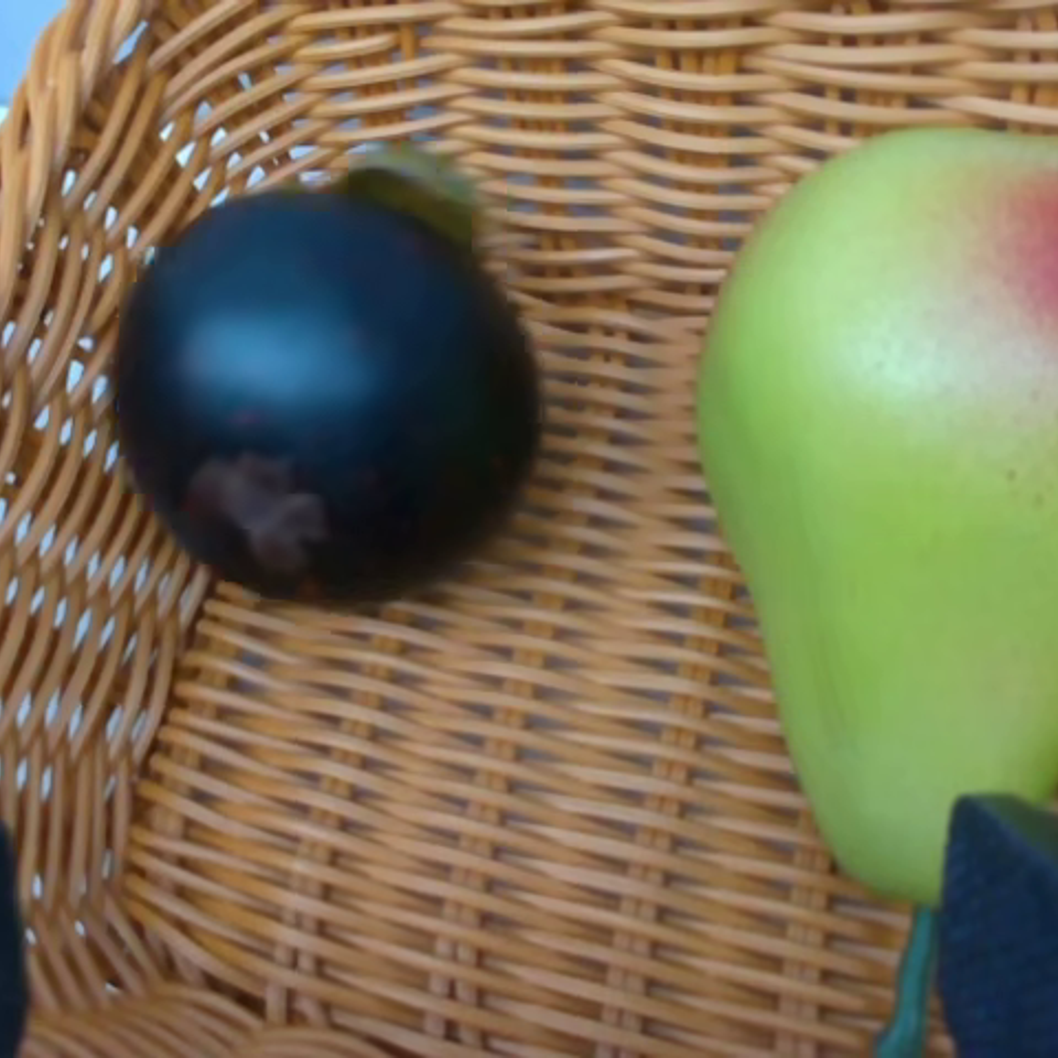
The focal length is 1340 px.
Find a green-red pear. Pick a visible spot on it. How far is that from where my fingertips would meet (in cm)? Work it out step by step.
Where the fingertips would meet: at (470, 867), depth ≈ 12.0 cm
Green-red pear: at (935, 486), depth ≈ 16.0 cm
Ahead = object depth - fingertip depth = 16.0 - 12.0 = 4.0 cm
Right of the fingertips ≈ 5.6 cm
Down from the fingertips ≈ -3.5 cm
Distance = sqrt(ahead^2 + right^2 + down^2) = sqrt(4.0^2 + 5.6^2 + (-3.5)^2) = 7.7 cm
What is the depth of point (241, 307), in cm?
17.7
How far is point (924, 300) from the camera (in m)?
0.159
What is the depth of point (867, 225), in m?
0.165
